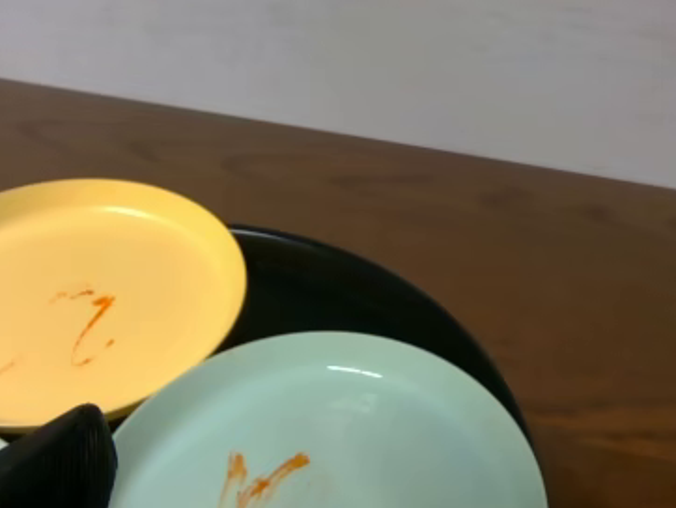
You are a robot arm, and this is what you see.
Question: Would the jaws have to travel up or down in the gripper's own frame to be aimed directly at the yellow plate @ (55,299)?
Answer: down

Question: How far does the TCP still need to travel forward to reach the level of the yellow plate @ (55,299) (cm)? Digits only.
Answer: 21.1

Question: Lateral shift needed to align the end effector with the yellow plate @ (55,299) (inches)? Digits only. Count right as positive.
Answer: -7.4

